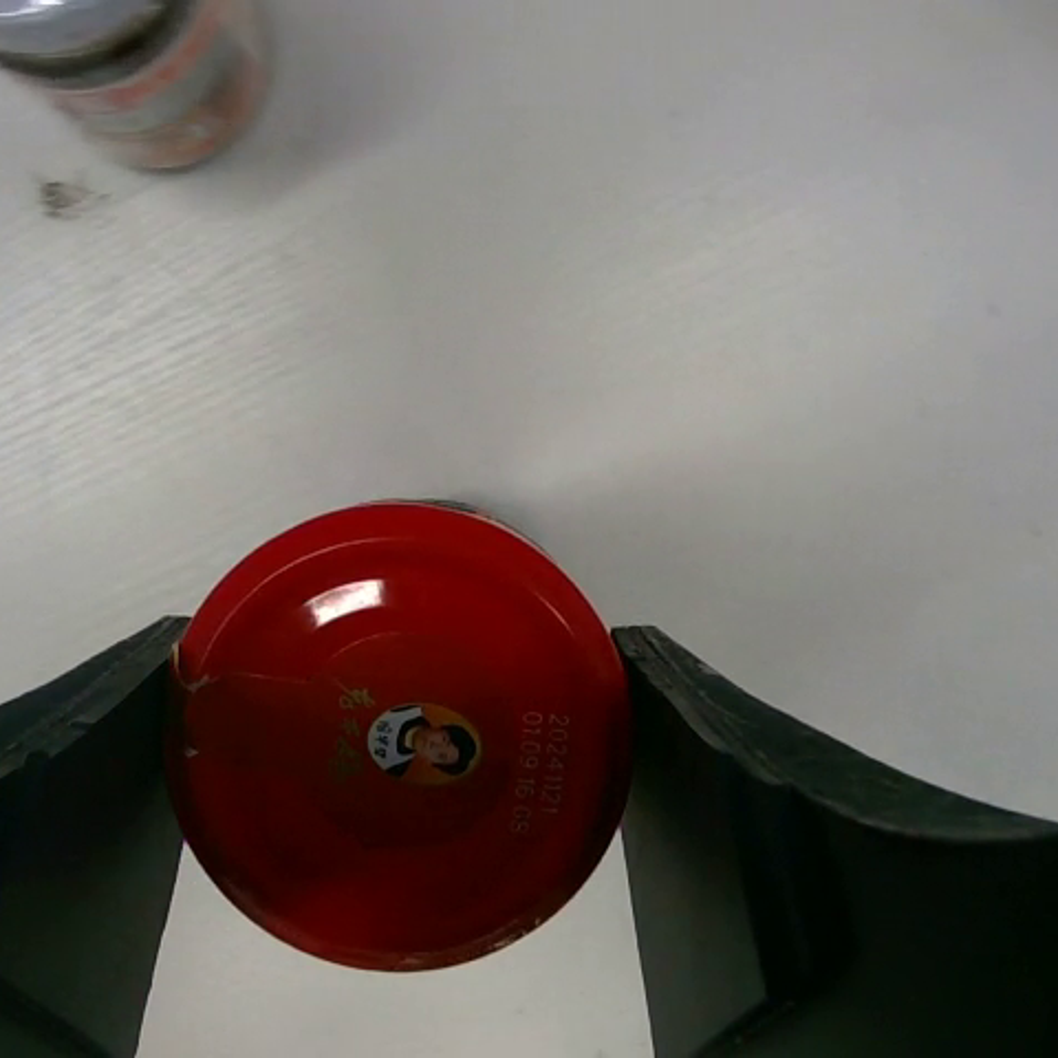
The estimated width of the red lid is 6 cm.
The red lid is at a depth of 12 cm.
